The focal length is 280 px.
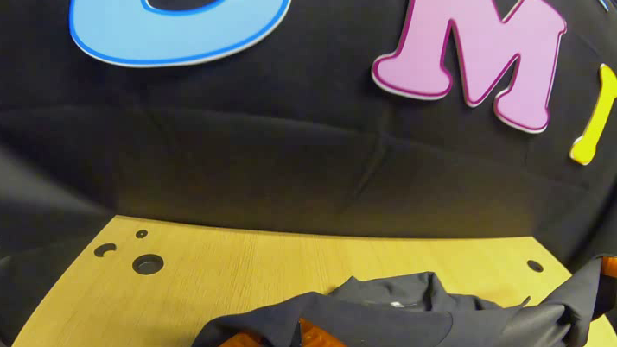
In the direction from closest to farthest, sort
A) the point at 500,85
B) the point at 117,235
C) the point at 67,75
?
the point at 67,75
the point at 500,85
the point at 117,235

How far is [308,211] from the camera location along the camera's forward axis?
1.524 ft

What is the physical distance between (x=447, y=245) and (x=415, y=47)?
0.443 meters

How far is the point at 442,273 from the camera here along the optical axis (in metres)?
0.439

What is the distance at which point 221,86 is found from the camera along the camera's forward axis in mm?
317

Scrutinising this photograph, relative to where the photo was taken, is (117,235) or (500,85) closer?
(500,85)

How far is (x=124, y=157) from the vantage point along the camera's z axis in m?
0.361

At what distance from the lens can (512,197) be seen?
1.554 ft

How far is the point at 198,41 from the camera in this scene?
275 mm

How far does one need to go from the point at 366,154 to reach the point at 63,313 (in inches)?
20.41

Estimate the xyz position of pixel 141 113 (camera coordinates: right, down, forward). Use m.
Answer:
(-0.223, -0.099, 0.320)

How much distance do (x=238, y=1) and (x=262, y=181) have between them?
0.293 m

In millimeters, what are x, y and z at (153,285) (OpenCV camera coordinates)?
(-226, 183, 328)

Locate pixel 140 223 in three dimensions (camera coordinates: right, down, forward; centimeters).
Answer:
(-32.8, 10.5, 46.2)

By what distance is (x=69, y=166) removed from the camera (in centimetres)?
34.7

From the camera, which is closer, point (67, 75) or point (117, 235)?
point (67, 75)

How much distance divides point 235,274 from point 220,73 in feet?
1.068

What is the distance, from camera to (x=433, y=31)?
294 millimetres

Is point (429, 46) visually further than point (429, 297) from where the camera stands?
No

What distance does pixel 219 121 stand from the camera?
0.345 m

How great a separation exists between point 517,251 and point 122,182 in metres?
0.873

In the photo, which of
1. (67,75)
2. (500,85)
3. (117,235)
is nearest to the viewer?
(67,75)

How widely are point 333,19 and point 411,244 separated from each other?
0.470 m
